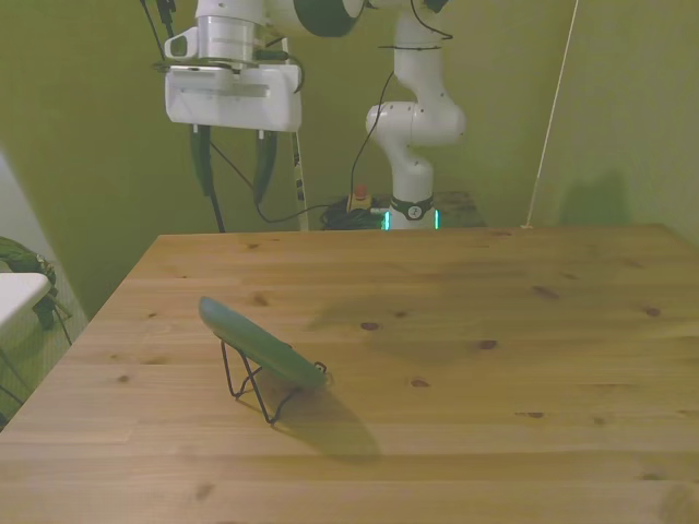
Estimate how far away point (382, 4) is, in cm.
87.2
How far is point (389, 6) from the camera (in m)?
0.867
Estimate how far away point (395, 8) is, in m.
0.871
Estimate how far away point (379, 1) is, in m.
0.865
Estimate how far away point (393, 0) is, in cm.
84.5
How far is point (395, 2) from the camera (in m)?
0.851
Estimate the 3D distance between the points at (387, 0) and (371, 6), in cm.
5.1
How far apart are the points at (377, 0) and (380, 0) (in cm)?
0.9
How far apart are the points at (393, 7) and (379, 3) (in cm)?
3.1
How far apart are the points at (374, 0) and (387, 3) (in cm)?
3.0
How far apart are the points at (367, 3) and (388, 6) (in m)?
0.048
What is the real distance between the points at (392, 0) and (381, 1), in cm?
2.7
